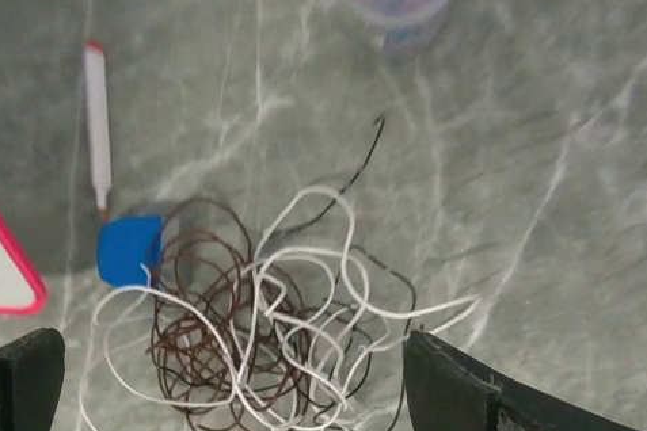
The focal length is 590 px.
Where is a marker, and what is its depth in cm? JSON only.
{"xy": [94, 50], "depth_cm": 36.6}
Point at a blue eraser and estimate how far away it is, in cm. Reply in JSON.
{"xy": [130, 233], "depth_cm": 34.3}
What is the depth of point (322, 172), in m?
0.34
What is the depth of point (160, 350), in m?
0.36
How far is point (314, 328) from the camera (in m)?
0.34
